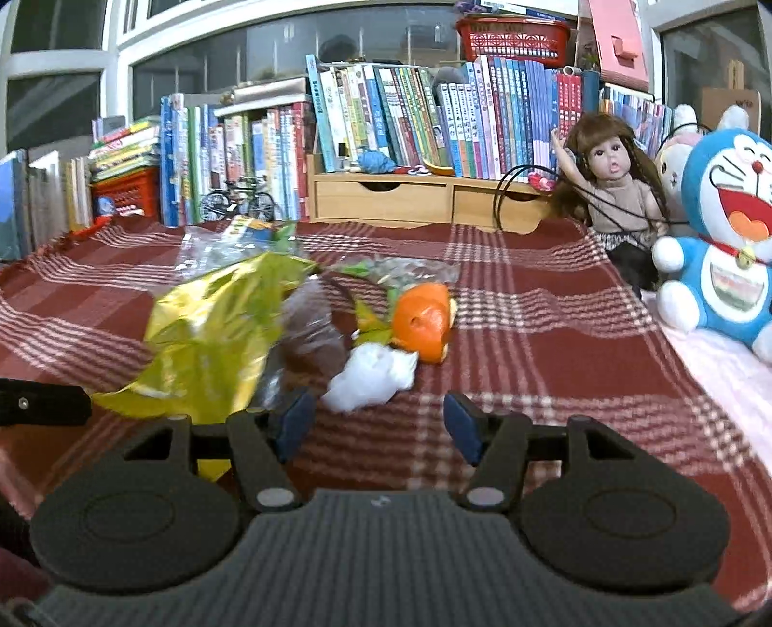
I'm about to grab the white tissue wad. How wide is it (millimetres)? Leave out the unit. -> 41
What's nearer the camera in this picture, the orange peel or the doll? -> orange peel
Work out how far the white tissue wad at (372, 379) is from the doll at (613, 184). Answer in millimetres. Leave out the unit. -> 466
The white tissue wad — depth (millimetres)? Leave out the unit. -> 198
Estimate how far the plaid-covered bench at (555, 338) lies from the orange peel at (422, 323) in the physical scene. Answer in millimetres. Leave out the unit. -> 122
